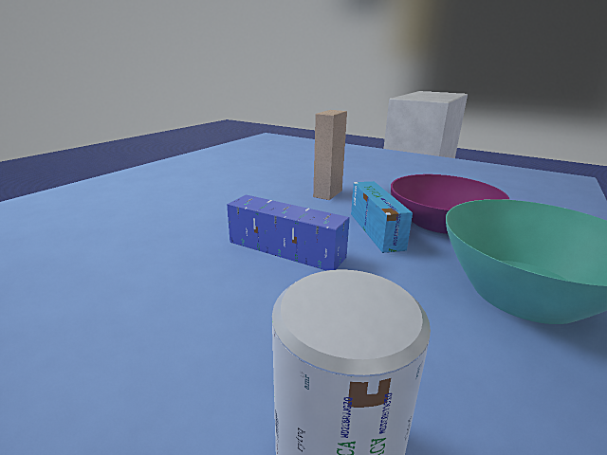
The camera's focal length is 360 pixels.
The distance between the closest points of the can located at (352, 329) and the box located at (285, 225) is 16.5 cm.
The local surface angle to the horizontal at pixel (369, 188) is 1°.
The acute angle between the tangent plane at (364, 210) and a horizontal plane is 90°.
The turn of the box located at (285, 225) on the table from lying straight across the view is 28°.
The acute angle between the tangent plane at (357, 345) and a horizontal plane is 0°.
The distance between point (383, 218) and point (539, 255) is 17.9 cm.
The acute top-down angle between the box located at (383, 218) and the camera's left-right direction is 78°.
